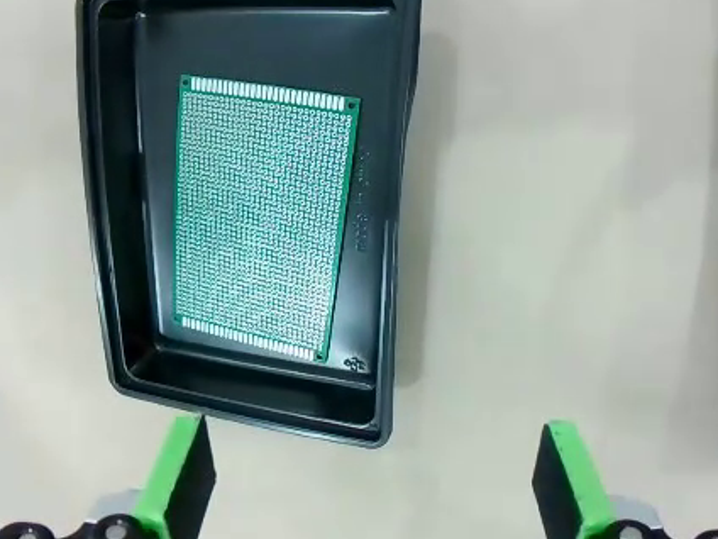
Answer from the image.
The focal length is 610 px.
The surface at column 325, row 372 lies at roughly 27.7 centimeters from the camera.
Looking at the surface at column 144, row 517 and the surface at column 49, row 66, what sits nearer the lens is the surface at column 144, row 517.
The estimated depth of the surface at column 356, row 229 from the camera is 24.9 centimeters.
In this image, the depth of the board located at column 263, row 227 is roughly 25.9 centimeters.
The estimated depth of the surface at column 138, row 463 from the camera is 33.1 centimeters.
